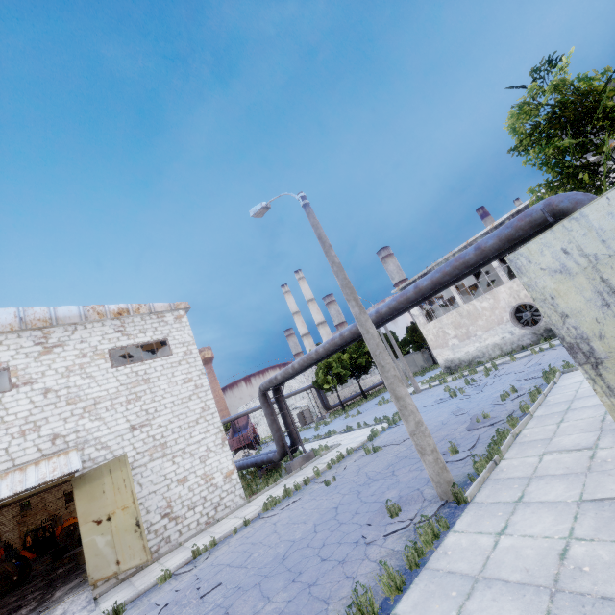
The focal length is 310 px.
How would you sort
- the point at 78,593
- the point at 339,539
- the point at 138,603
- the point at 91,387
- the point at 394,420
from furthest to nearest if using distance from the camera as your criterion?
the point at 394,420
the point at 91,387
the point at 78,593
the point at 138,603
the point at 339,539

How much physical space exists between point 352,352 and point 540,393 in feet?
109

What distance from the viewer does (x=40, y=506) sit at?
4856cm

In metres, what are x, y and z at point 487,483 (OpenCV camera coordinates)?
(4.09, 4.00, 6.98)

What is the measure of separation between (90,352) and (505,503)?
16929 mm

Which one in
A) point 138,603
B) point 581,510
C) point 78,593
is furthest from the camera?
point 78,593

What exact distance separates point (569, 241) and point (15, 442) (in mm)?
17896

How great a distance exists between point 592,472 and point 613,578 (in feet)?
8.78

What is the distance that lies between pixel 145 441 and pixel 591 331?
54.0 ft

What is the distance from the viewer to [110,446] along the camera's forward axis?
1362cm

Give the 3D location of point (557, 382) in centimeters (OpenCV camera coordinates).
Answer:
(994, 300, 1221)

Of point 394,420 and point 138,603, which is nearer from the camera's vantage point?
point 138,603

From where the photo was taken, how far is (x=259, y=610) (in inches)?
238

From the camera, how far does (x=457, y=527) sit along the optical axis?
589 cm

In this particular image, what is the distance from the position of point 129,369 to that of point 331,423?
25510mm

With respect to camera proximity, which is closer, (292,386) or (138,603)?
(138,603)

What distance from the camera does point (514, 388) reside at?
13.4 meters

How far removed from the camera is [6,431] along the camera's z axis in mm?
12047

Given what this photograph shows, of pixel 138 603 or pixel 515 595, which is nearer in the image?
pixel 515 595

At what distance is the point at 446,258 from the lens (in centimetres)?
2864

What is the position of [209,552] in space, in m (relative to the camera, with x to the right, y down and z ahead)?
(-3.35, 8.31, 10.45)

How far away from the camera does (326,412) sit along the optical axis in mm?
47688

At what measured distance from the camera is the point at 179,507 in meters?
13.9
